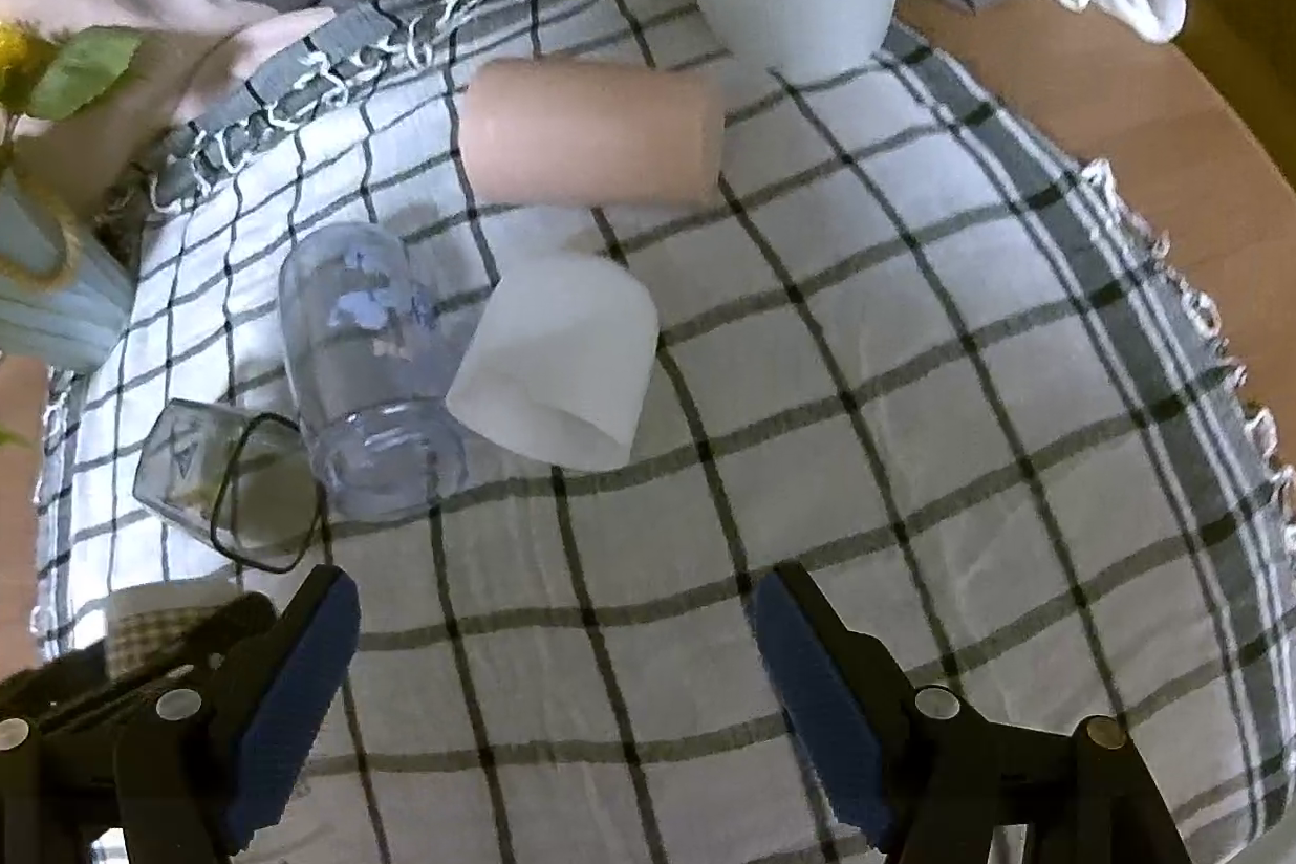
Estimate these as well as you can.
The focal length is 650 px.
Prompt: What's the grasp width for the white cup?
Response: 6.1 cm.

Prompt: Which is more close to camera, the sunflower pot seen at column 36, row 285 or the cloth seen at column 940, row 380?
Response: The cloth.

